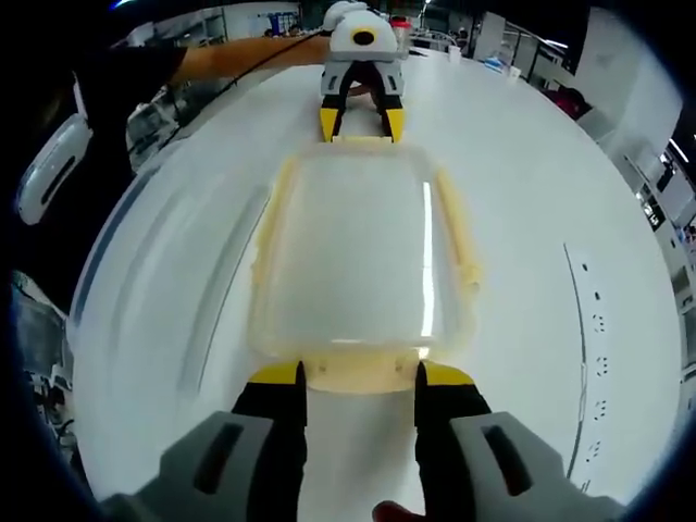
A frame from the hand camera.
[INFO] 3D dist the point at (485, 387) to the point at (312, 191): 202 mm
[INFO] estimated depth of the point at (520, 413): 102 mm
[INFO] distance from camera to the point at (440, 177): 205 mm
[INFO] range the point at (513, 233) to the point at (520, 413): 152 mm
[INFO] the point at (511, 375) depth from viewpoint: 116 mm
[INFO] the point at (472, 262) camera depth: 157 mm
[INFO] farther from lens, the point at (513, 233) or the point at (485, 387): the point at (513, 233)
